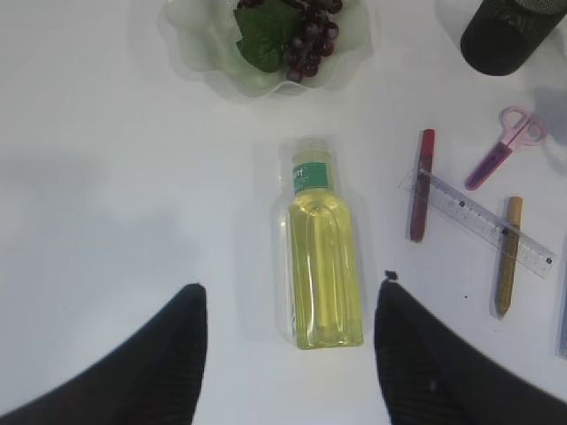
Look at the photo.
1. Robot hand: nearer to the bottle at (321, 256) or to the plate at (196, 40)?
The bottle.
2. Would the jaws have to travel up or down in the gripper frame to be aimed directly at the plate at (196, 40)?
Up.
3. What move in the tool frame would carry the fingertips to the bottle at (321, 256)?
Right 31 mm, down 124 mm, forward 260 mm.
